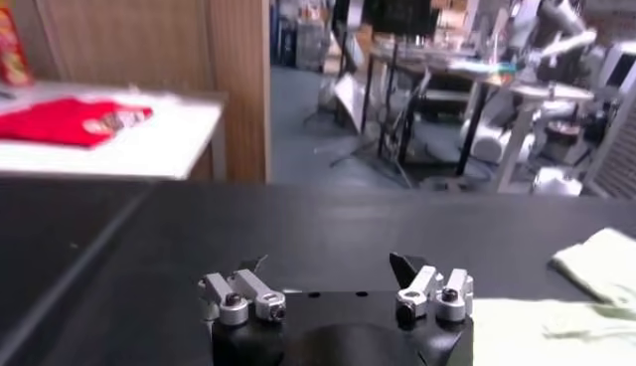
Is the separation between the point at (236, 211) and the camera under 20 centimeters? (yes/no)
no
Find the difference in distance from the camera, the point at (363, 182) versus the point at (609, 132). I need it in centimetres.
95
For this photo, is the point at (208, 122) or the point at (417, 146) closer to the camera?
point at (208, 122)
